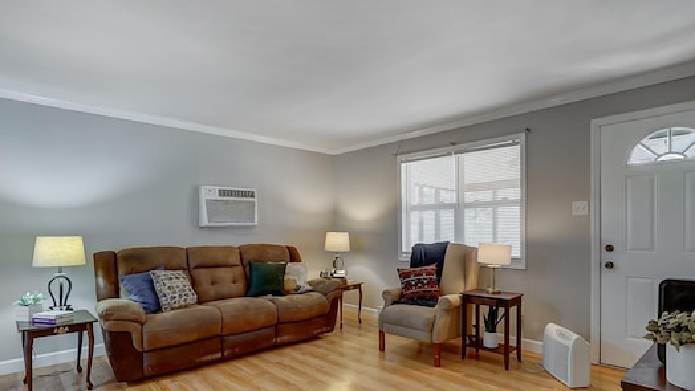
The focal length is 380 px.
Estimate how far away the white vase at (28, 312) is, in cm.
286.7
